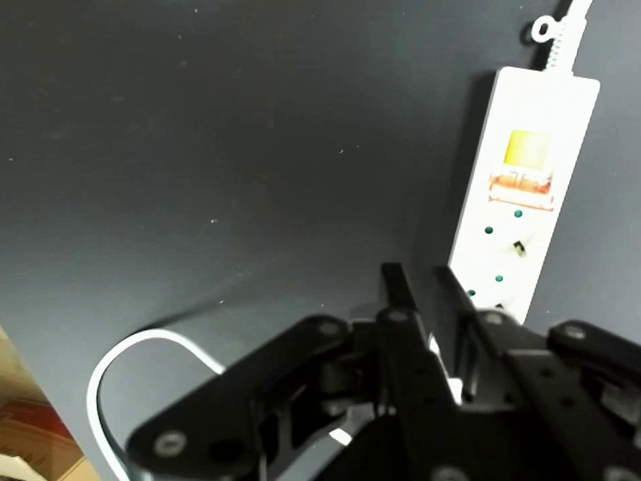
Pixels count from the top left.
Guess how far the cardboard box at pixel (27, 441) is from the lens.
=> That's 147.4 centimetres.
What depth does the camera see the spot at (89, 214) at?
=> Approximately 39.7 centimetres.
Compute the depth of the spot at (24, 412) in camera coordinates.
=> Approximately 161.8 centimetres.
From where the camera sits, does the spot at (580, 426) lie nearer than the spot at (115, 427)? Answer yes or no.
=> Yes.
